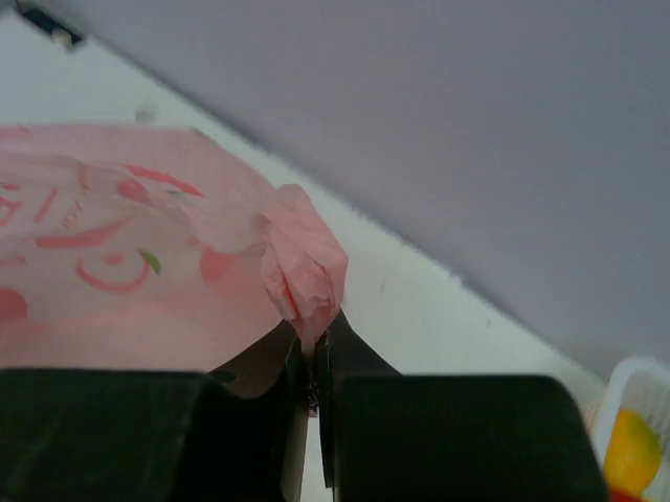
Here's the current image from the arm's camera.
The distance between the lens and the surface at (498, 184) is 37.4 centimeters.
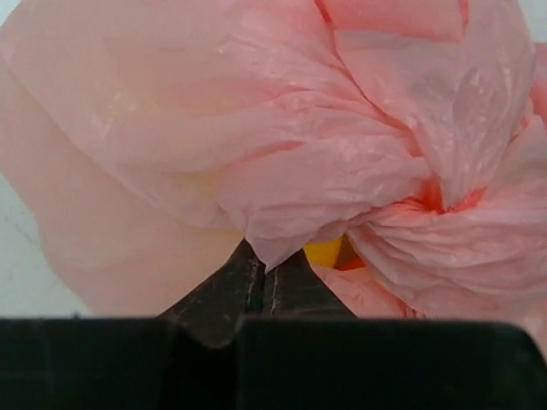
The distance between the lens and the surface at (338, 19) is 12.3 centimeters.
